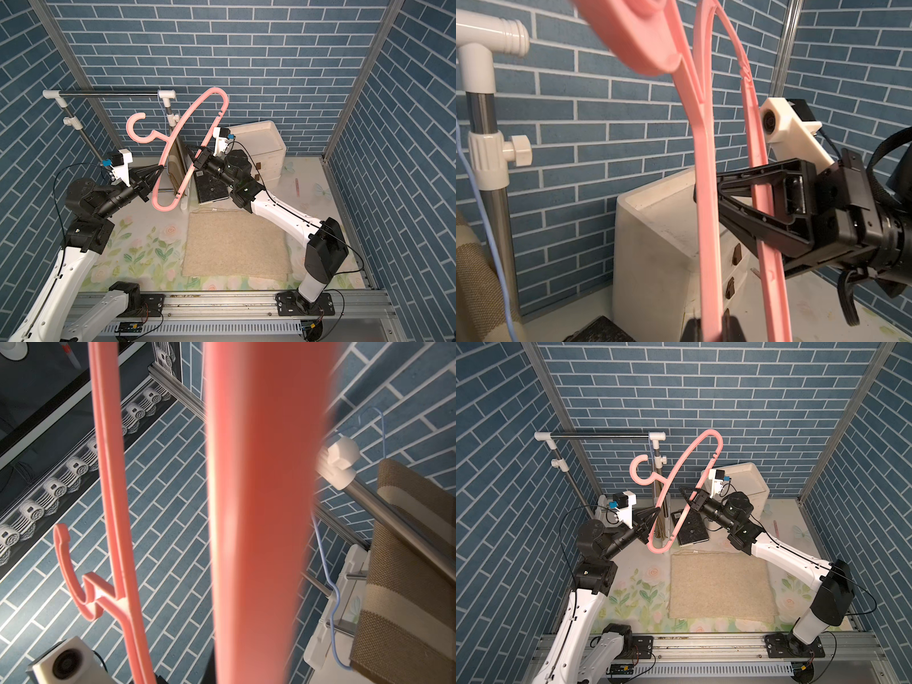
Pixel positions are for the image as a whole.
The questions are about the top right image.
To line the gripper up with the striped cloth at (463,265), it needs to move 25.6 centimetres to the left.
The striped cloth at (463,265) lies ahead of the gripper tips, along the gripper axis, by 14.2 centimetres.
